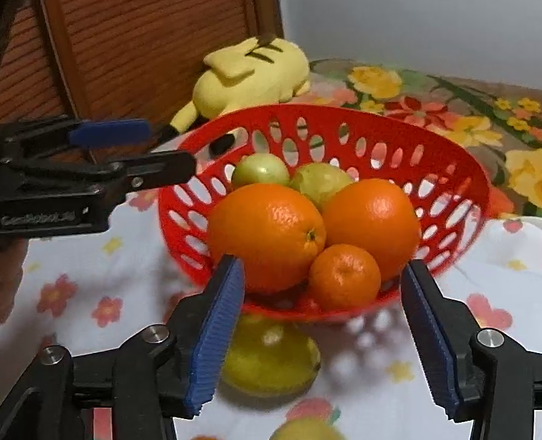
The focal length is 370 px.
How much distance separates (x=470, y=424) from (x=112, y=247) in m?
0.37

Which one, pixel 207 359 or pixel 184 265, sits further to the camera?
pixel 184 265

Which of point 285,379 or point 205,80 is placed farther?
point 205,80

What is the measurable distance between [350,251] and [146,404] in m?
0.18

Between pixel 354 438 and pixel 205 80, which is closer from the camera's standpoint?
pixel 354 438

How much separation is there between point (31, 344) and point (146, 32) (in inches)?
32.69

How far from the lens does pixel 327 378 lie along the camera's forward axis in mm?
248

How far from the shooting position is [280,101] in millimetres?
1087

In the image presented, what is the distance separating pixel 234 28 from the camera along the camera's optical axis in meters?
1.11

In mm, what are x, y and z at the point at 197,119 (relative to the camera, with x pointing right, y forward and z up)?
(-221, 1053, 290)

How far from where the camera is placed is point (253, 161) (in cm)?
31.3

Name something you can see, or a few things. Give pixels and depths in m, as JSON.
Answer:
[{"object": "yellow-green fruit", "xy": [272, 362], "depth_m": 0.215}, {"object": "red perforated basket", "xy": [428, 155], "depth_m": 0.298}, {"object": "small tangerine", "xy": [345, 275], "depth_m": 0.220}]

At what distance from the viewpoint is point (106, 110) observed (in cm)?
83.9

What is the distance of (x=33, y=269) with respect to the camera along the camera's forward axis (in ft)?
1.21

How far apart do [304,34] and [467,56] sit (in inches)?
41.10

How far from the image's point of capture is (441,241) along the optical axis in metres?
0.25

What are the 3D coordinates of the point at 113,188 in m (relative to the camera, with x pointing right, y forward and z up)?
(-0.073, 0.160, 0.013)

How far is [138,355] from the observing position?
7.6 cm
